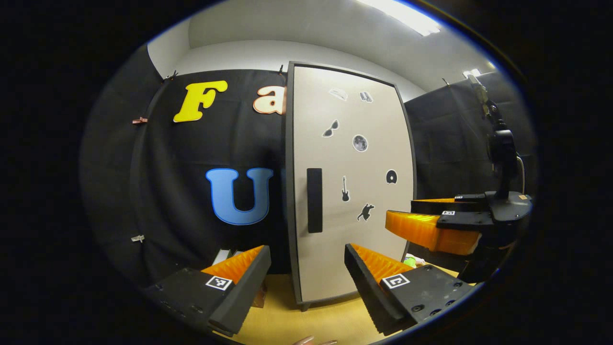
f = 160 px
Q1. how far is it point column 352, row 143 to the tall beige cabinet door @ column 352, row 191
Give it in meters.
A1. 0.135 meters

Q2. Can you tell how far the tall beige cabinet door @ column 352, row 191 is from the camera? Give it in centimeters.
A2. 35.7 centimeters

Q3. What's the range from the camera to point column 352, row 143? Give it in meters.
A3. 0.363 meters

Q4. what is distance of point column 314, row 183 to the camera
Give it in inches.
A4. 12.1 inches

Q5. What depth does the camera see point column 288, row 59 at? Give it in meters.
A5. 0.840 meters

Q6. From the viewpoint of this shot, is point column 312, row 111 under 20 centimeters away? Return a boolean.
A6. false

